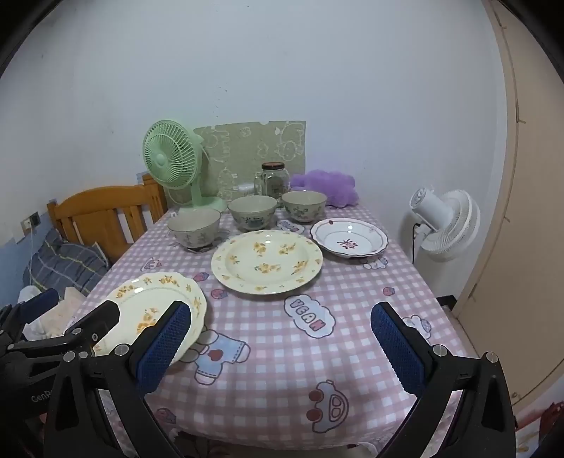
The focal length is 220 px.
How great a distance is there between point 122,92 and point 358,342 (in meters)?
1.094

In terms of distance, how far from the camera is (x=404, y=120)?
2.040ft

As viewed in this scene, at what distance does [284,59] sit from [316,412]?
87.2 centimetres

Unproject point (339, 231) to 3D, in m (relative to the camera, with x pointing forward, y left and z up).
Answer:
(0.526, -0.146, 0.024)

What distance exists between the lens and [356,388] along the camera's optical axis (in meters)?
0.205

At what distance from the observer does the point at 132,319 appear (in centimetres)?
28.7

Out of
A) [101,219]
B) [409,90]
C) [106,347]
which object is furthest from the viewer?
[101,219]

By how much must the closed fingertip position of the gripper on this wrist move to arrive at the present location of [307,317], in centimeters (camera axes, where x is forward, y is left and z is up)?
(18.3, -4.0, -7.9)

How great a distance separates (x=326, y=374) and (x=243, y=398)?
105 mm

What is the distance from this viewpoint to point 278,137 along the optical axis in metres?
0.684

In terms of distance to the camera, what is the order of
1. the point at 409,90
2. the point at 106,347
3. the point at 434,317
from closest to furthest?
the point at 106,347, the point at 434,317, the point at 409,90

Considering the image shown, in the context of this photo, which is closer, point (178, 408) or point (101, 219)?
point (178, 408)

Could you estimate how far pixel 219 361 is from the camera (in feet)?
0.808

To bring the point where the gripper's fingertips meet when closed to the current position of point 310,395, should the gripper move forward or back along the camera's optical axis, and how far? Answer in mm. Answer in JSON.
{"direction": "forward", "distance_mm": 74}

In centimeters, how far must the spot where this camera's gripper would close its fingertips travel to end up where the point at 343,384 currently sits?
17.5

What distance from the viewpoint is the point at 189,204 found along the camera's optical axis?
707mm

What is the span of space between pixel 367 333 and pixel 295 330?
0.106 metres

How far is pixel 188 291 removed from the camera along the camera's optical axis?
1.086 feet

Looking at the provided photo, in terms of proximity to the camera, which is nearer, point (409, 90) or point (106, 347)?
point (106, 347)

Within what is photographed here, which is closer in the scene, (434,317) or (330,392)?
(330,392)

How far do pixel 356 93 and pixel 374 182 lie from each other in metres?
0.343

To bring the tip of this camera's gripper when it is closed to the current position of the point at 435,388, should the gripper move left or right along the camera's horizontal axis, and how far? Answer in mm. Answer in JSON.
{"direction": "right", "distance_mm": 50}

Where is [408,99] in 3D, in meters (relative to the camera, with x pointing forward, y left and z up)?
(0.578, -0.477, 0.529)

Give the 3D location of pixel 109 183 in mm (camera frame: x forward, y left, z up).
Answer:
(740, 778, 266)

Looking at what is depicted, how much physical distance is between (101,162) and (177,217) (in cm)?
66.6

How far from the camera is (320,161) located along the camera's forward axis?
0.721 m

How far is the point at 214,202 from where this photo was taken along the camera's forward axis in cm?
70.7
